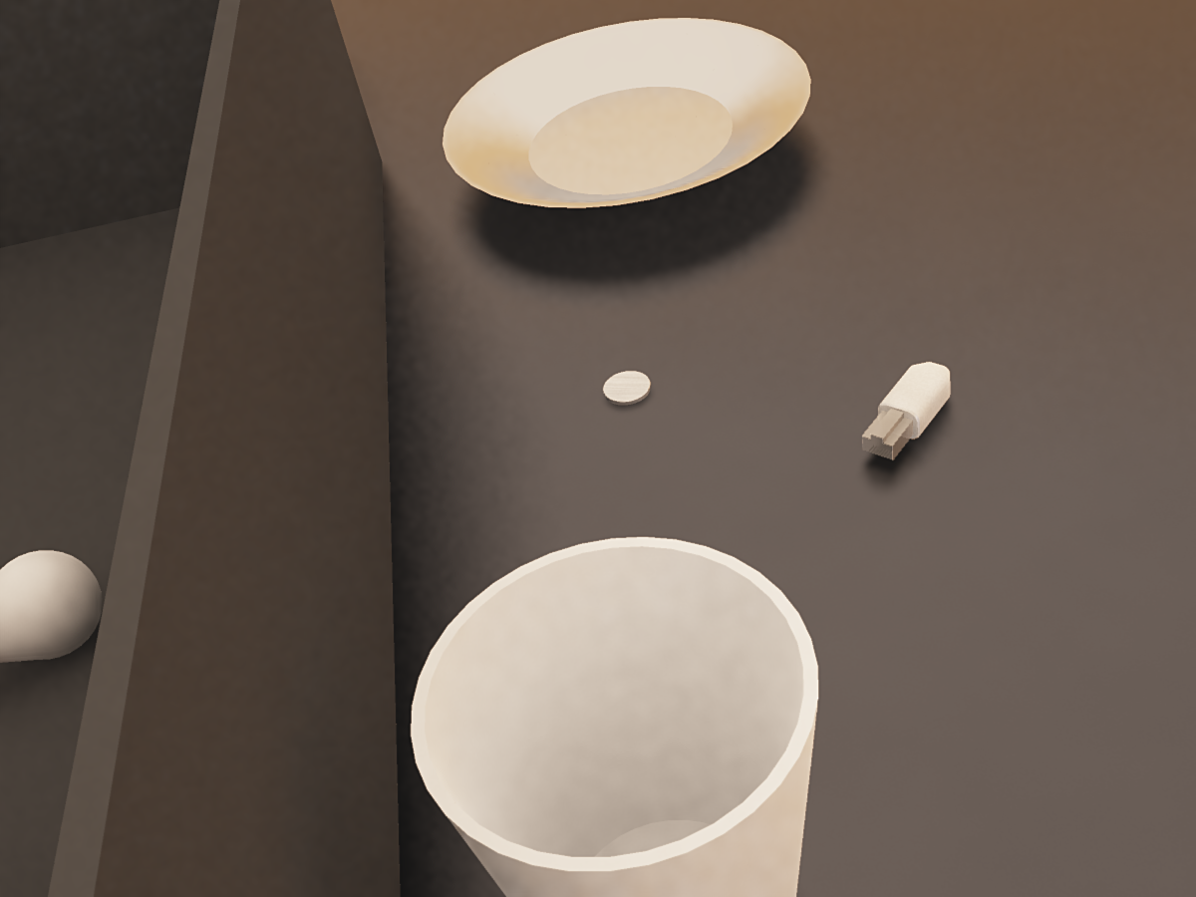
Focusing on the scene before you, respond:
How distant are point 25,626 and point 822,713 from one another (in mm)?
255

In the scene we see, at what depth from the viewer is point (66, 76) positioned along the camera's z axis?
63.7 centimetres

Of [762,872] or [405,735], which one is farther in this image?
[405,735]

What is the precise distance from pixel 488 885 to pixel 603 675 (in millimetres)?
77

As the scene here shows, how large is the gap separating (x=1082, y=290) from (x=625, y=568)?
27.7 cm

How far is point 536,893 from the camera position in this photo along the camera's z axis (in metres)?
0.280

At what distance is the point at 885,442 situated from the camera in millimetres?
465

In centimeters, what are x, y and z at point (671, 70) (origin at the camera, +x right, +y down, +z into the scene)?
(3.7, -19.1, 69.4)

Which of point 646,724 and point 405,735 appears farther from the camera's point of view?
point 405,735

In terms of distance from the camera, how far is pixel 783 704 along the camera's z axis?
316 millimetres

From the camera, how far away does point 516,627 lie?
1.078ft

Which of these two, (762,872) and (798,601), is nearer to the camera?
(762,872)

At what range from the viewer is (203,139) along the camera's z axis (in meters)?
0.364

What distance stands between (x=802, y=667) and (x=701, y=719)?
0.068 meters

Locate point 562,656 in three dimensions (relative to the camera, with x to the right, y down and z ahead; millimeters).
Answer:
(-9, 51, 340)

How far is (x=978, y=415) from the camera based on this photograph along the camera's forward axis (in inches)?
18.97

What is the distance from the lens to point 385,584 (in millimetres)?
457
